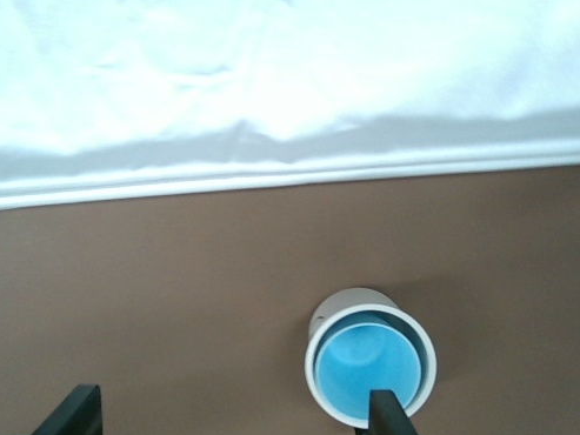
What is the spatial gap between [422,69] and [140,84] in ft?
0.812

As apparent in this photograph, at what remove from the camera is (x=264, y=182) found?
1.325ft

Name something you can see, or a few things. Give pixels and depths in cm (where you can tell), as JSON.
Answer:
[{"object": "white mug", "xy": [354, 300]}, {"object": "blue cup", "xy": [360, 363], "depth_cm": 35.0}, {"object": "cloth", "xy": [238, 57], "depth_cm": 40.5}]

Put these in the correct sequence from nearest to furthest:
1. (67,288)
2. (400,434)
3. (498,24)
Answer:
1. (400,434)
2. (498,24)
3. (67,288)

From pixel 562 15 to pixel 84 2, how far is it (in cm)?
41.1

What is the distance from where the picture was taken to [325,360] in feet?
1.124

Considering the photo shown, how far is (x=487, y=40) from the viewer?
1.300 ft

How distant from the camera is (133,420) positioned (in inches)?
16.72

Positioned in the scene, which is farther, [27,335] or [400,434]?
[27,335]

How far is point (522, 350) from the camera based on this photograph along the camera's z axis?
411 millimetres

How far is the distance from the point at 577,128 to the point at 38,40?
1.572 ft

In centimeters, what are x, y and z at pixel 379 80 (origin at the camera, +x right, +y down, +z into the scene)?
(7.6, -11.7, 40.1)

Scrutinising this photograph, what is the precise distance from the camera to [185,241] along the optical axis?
1.364ft

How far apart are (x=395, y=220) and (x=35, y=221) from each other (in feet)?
1.098

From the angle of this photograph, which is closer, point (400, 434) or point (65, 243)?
point (400, 434)

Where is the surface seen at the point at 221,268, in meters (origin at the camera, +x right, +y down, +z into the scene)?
(-0.063, 0.047, 0.416)

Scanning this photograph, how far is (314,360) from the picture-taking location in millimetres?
335

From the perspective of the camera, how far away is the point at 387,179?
0.408 meters
